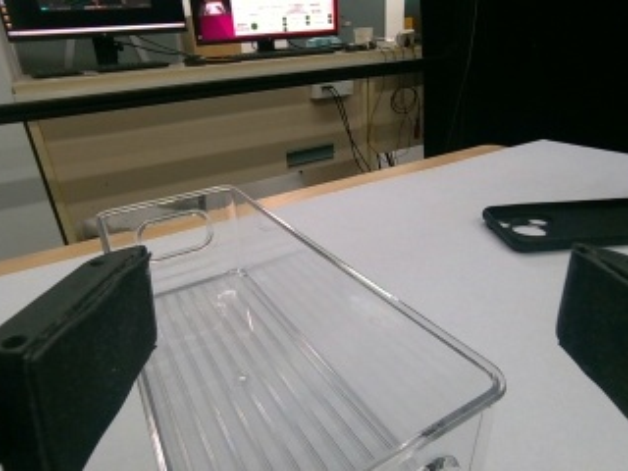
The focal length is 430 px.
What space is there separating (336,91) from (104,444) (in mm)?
1542

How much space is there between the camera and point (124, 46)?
6.078 feet

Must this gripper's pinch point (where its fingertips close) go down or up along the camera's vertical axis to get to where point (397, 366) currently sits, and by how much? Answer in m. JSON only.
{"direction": "down", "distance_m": 0.048}

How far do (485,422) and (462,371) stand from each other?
0.067ft

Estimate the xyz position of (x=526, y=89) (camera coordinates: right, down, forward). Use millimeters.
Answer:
(604, -415, 1207)

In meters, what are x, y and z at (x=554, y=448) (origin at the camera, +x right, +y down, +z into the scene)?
(0.107, 0.095, 0.190)

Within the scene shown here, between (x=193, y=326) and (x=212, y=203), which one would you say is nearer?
(x=193, y=326)

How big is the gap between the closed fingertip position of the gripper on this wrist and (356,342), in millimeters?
107

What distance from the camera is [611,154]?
0.59 metres

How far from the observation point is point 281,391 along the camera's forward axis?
0.748ft

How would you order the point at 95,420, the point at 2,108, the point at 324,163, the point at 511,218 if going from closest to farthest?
1. the point at 95,420
2. the point at 511,218
3. the point at 2,108
4. the point at 324,163

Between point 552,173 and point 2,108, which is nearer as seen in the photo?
point 552,173

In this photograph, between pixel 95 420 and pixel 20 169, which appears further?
pixel 20 169

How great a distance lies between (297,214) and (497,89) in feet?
3.60

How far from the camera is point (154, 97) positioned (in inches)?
40.61

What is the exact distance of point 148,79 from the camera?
1.28m

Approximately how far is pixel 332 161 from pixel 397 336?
157.3 cm

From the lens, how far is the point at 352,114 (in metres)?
1.67

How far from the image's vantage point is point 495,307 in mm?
289

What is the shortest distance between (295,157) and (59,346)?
159.8cm

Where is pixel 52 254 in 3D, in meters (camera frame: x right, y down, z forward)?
(-0.286, 0.020, 0.456)

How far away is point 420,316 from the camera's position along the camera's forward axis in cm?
15.7

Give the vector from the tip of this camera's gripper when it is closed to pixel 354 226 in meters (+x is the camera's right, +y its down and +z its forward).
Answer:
(0.031, -0.015, 0.313)

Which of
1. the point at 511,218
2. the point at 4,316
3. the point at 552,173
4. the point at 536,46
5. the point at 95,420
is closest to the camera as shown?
the point at 95,420

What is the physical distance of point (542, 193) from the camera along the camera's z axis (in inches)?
18.69

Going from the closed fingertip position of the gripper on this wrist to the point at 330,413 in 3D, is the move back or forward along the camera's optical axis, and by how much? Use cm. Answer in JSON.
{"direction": "forward", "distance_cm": 10.0}

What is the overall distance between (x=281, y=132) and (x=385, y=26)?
4.967 ft
